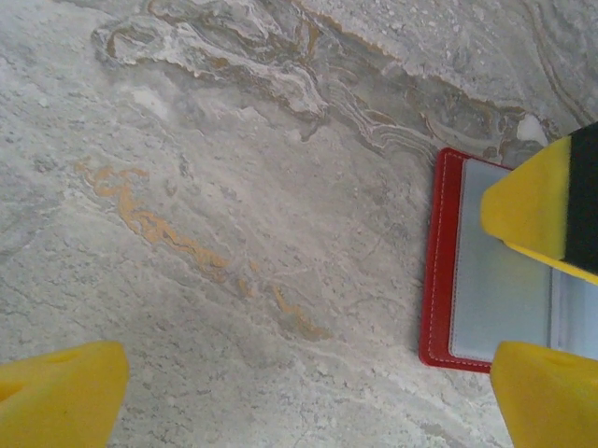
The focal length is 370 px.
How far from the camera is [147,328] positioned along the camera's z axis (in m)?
0.14

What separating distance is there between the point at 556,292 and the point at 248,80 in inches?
7.26

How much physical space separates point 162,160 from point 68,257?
0.170 ft

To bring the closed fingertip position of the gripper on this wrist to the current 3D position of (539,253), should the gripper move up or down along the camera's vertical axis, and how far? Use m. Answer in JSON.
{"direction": "up", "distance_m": 0.027}

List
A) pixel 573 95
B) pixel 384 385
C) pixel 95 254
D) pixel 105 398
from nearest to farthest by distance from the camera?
pixel 105 398 → pixel 95 254 → pixel 384 385 → pixel 573 95

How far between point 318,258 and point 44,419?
113mm

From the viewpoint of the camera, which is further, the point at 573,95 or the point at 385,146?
the point at 573,95

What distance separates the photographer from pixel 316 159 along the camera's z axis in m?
0.17

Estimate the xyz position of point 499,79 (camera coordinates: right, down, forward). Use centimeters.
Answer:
(11.2, -8.3, 20.7)

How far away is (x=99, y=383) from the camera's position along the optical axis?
0.271 feet

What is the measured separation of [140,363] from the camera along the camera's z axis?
13.9 cm

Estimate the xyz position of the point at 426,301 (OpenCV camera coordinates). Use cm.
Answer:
(5.6, 3.5, 16.7)

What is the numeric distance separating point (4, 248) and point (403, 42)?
20.4 centimetres

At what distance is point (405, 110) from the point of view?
7.38 inches

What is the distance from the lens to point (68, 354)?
8.3 centimetres

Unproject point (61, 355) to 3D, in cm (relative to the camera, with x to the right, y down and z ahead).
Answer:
(-5.5, 3.0, 8.2)

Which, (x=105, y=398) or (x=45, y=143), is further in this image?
(x=45, y=143)

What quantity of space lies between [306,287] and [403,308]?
1.85 inches

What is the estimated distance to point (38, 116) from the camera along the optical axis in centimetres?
14.4

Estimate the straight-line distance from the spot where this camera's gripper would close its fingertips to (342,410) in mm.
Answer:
77

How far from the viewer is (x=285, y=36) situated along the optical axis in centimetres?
17.7

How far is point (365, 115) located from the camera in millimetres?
181

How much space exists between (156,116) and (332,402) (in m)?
0.14

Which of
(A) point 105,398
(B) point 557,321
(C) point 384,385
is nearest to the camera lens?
(A) point 105,398

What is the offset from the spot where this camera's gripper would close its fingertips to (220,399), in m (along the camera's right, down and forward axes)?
(-0.034, 0.034, 0.051)

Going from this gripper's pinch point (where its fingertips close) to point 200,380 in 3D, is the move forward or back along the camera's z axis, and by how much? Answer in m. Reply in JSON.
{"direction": "forward", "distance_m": 0.050}

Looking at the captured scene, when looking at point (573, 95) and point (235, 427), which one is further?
point (573, 95)
